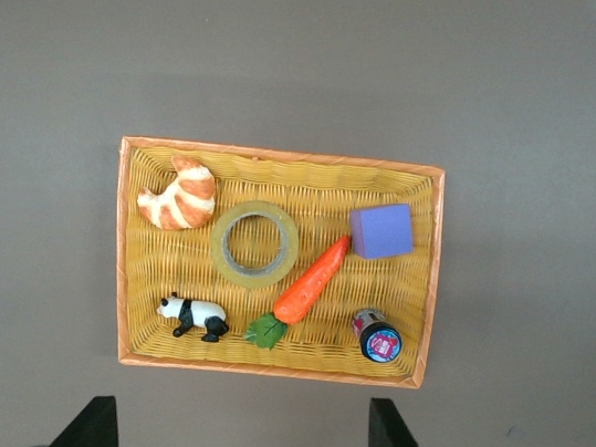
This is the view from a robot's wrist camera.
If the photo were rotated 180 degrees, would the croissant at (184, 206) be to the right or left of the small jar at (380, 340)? right
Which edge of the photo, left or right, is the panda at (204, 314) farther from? right
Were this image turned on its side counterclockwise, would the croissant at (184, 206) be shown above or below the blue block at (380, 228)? below
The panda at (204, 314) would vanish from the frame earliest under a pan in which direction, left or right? right
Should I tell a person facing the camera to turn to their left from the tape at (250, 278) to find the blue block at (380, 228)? yes
